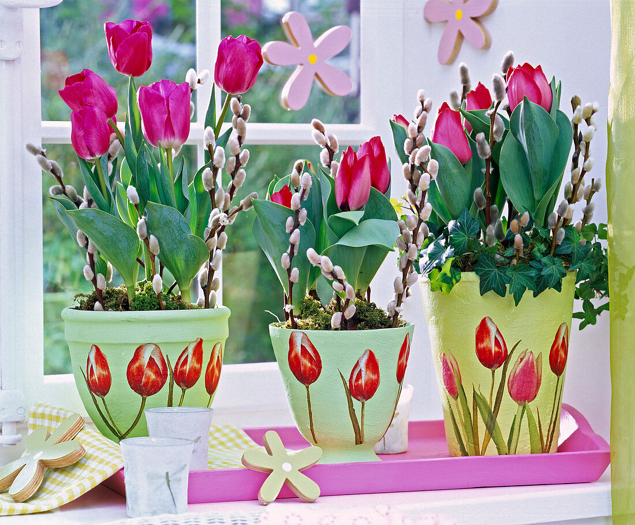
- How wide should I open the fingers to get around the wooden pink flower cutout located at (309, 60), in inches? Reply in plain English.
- About 4.2 in across.
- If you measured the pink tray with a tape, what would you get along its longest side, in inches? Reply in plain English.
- It's 19.2 in long.
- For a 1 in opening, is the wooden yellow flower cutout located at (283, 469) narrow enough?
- no
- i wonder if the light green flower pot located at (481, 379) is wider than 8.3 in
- no
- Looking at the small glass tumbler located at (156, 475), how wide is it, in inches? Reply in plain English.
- Around 2.6 in across.
